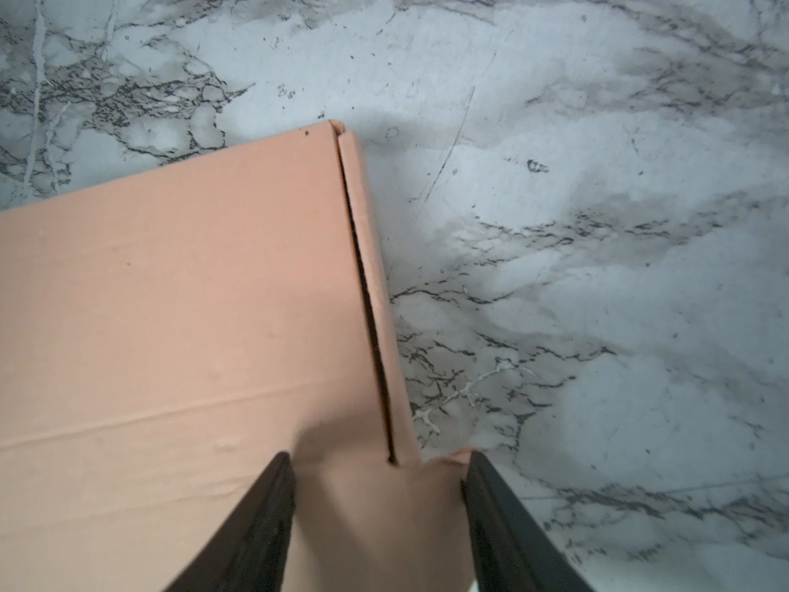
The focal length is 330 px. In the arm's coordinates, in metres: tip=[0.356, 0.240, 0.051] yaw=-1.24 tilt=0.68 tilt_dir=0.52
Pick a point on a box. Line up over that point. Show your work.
Box: at (164, 336)
Spot straight below the gripper: (378, 473)
Error right in the picture ≈ -0.069 m
Error up in the picture ≈ 0.037 m
Picture right, in the arm's axes = (cos(yaw), sin(yaw)) = (cos(-1.24), sin(-1.24)) = (0.325, -0.946)
Picture up, in the arm's axes = (-sin(yaw), cos(yaw)) = (0.946, 0.325)
Move = error right × picture right + error up × picture up = -0.069 × (0.325, -0.946) + 0.037 × (0.946, 0.325) = (0.013, 0.077) m
New position = tip + move = (0.356, 0.240) + (0.013, 0.077) = (0.369, 0.317) m
Distance to move = √(0.013² + 0.077²) = 0.078 m
Lined up before moving (within 0.02 m)? 0.078 ≥ 0.02, so no
